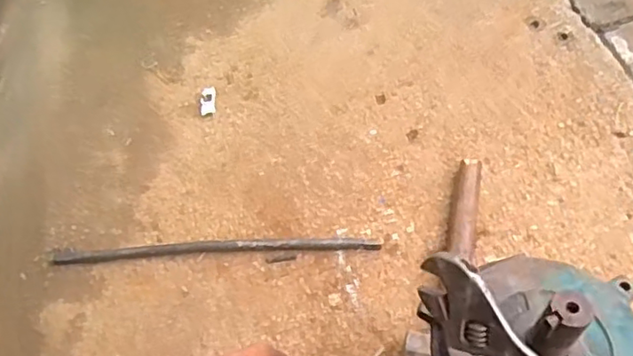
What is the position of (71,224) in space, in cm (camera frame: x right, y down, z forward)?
(-38.4, 7.2, 93.4)

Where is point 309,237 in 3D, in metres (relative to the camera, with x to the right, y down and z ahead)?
(-0.011, 0.088, 0.894)

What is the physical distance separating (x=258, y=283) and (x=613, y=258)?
48.4 centimetres

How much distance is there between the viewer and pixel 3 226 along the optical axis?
97.7cm

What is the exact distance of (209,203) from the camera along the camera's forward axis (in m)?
0.940

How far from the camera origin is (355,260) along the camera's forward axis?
0.863 m

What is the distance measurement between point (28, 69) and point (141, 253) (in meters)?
0.537

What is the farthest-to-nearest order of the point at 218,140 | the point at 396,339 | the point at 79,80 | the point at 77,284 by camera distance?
the point at 79,80
the point at 218,140
the point at 77,284
the point at 396,339

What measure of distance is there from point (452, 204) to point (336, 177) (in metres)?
0.182

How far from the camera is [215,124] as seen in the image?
3.400 ft

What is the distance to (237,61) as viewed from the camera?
1128 millimetres

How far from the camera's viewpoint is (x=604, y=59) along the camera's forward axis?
1.053 m

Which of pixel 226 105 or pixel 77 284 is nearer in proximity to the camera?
pixel 77 284

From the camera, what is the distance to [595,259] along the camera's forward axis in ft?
2.763

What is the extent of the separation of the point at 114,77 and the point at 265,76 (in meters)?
0.287

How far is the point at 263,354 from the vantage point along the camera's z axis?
29.3 cm

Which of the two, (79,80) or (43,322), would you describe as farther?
(79,80)

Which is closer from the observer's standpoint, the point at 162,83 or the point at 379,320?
the point at 379,320

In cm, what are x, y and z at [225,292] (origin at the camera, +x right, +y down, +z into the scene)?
(-13.0, 16.2, 85.2)

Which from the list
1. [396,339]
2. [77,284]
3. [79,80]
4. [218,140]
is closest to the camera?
[396,339]

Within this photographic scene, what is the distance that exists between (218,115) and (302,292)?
0.368 metres

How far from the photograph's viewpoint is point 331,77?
3.501 ft

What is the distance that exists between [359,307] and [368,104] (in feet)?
1.197
